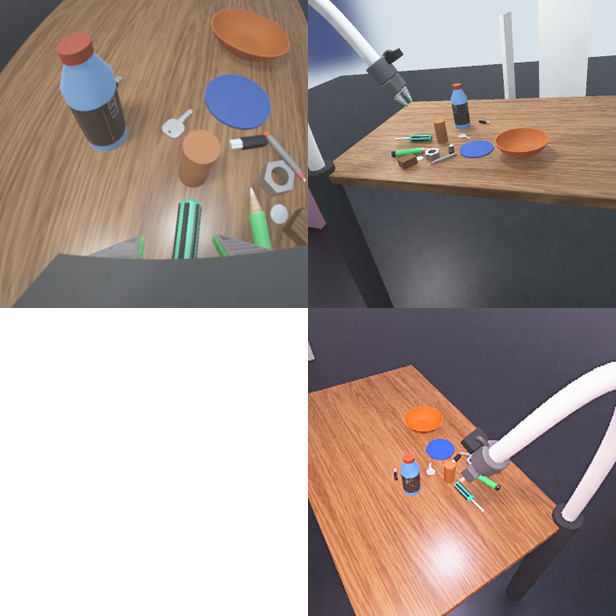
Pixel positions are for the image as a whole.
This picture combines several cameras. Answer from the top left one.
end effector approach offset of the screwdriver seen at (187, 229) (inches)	3.9
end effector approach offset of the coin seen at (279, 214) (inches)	4.9
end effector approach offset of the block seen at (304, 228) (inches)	3.7
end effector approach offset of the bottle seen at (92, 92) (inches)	3.0
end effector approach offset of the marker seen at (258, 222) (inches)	4.2
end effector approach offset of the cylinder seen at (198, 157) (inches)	3.4
